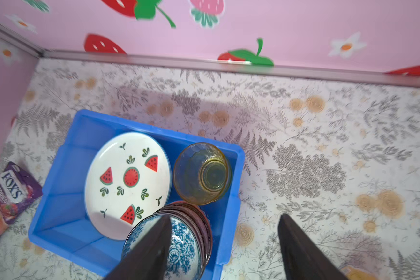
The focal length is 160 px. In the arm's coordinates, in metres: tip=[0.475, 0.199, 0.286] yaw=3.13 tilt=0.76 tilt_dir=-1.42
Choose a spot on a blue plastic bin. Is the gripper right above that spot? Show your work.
Blue plastic bin: pixel (58, 227)
Spot straight below the gripper: (239, 198)
Gap right in the picture ≈ -0.376 m
Gap up in the picture ≈ -0.058 m
Picture right, in the arm's axes = (cos(yaw), sin(yaw)) = (cos(3.13), sin(3.13)) = (-1.000, 0.012)
Picture up, in the arm's axes = (-sin(yaw), cos(yaw)) = (-0.012, -1.000)
Move = gap right * picture right + gap up * picture up = -0.376 * (-1.000, 0.012) + (-0.058) * (-0.012, -1.000) = (0.377, 0.053) m
Goal = tip + move = (0.475, 0.199) + (0.377, 0.053) = (0.852, 0.252) m
Distance to move = sqrt(0.377^2 + 0.053^2) = 0.381 m
Lined up (within 0.02 m)? 0.381 >= 0.02, so no
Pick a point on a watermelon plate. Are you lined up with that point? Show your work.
Watermelon plate: pixel (126, 181)
Spot straight below the gripper: (239, 198)
Gap right in the picture ≈ -0.250 m
Gap up in the picture ≈ 0.025 m
Picture right, in the arm's axes = (cos(yaw), sin(yaw)) = (cos(3.13), sin(3.13)) = (-1.000, 0.012)
Picture up, in the arm's axes = (-sin(yaw), cos(yaw)) = (-0.012, -1.000)
Move = gap right * picture right + gap up * picture up = -0.250 * (-1.000, 0.012) + 0.025 * (-0.012, -1.000) = (0.250, -0.028) m
Goal = tip + move = (0.475, 0.199) + (0.250, -0.028) = (0.725, 0.171) m
Distance to move = sqrt(0.250^2 + (-0.028)^2) = 0.252 m
Lined up (within 0.02 m)? 0.252 >= 0.02, so no
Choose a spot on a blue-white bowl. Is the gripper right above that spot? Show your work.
Blue-white bowl: pixel (186, 244)
Spot straight below the gripper: (239, 198)
Gap right in the picture ≈ -0.076 m
Gap up in the picture ≈ -0.057 m
Picture right, in the arm's axes = (cos(yaw), sin(yaw)) = (cos(3.13), sin(3.13)) = (-1.000, 0.012)
Picture up, in the arm's axes = (-sin(yaw), cos(yaw)) = (-0.012, -1.000)
Move = gap right * picture right + gap up * picture up = -0.076 * (-1.000, 0.012) + (-0.057) * (-0.012, -1.000) = (0.077, 0.056) m
Goal = tip + move = (0.475, 0.199) + (0.077, 0.056) = (0.552, 0.255) m
Distance to move = sqrt(0.077^2 + 0.056^2) = 0.095 m
Lined up (within 0.02 m)? 0.095 >= 0.02, so no
